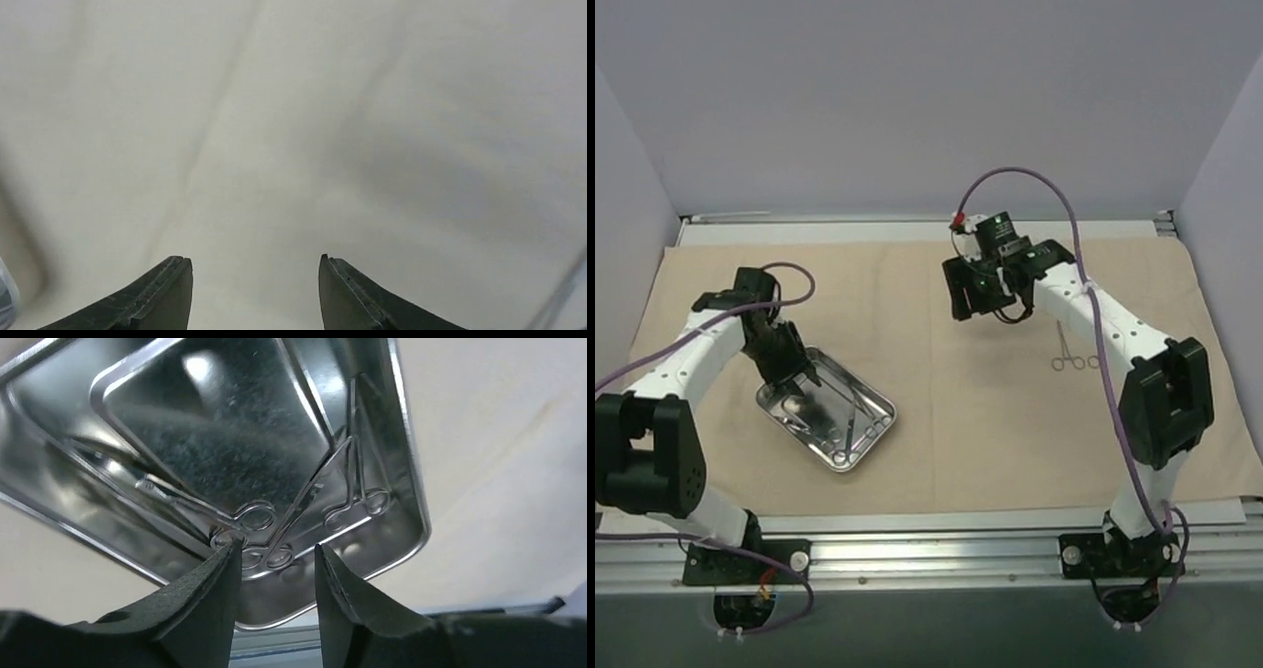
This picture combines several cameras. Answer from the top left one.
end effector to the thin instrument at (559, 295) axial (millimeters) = 48
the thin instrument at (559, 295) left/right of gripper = right
